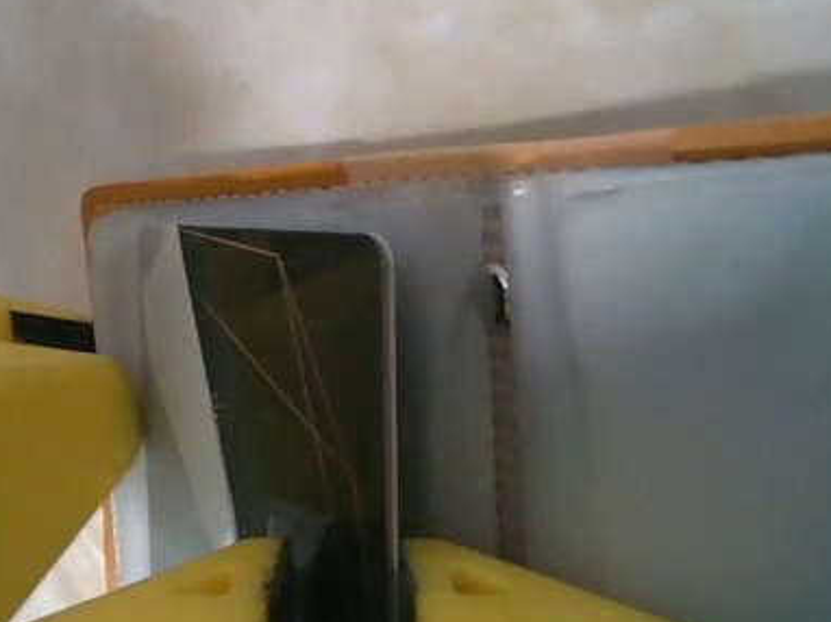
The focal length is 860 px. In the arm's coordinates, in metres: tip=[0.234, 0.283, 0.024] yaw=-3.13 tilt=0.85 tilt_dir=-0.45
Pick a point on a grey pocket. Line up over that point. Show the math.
Grey pocket: at (732, 425)
Spot straight below the gripper: (355, 577)
Error right in the picture: about 0.036 m
Error up in the picture: about 0.024 m
Picture right, in the arm's axes = (cos(yaw), sin(yaw)) = (cos(-3.13), sin(-3.13)) = (-1.000, -0.012)
Picture up, in the arm's axes = (-sin(yaw), cos(yaw)) = (0.012, -1.000)
Move = error right * picture right + error up * picture up = 0.036 * (-1.000, -0.012) + 0.024 * (0.012, -1.000) = (-0.036, -0.024) m
Goal = tip + move = (0.234, 0.283) + (-0.036, -0.024) = (0.198, 0.259) m
Length of the move = sqrt((-0.036)^2 + (-0.024)^2) = 0.043 m
Lined up to begin with (within 0.02 m)? 0.043 >= 0.02, so no
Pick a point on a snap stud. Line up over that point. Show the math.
Snap stud: at (497, 294)
Spot straight below the gripper: (355, 577)
Error right in the picture: about 0.013 m
Error up in the picture: about 0.033 m
Picture right, in the arm's axes = (cos(yaw), sin(yaw)) = (cos(-3.13), sin(-3.13)) = (-1.000, -0.012)
Picture up, in the arm's axes = (-sin(yaw), cos(yaw)) = (0.012, -1.000)
Move = error right * picture right + error up * picture up = 0.013 * (-1.000, -0.012) + 0.033 * (0.012, -1.000) = (-0.013, -0.033) m
Goal = tip + move = (0.234, 0.283) + (-0.013, -0.033) = (0.221, 0.250) m
Length of the move = sqrt((-0.013)^2 + (-0.033)^2) = 0.035 m
Lined up to begin with (within 0.02 m)? 0.035 >= 0.02, so no
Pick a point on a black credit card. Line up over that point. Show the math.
Black credit card: at (296, 359)
Spot straight below the gripper: (355, 577)
Error right in the picture: about -0.010 m
Error up in the picture: about 0.023 m
Picture right, in the arm's axes = (cos(yaw), sin(yaw)) = (cos(-3.13), sin(-3.13)) = (-1.000, -0.012)
Picture up, in the arm's axes = (-sin(yaw), cos(yaw)) = (0.012, -1.000)
Move = error right * picture right + error up * picture up = -0.010 * (-1.000, -0.012) + 0.023 * (0.012, -1.000) = (0.010, -0.023) m
Goal = tip + move = (0.234, 0.283) + (0.010, -0.023) = (0.244, 0.260) m
Length of the move = sqrt(0.010^2 + (-0.023)^2) = 0.025 m
Lined up to begin with (within 0.02 m)? 0.025 >= 0.02, so no
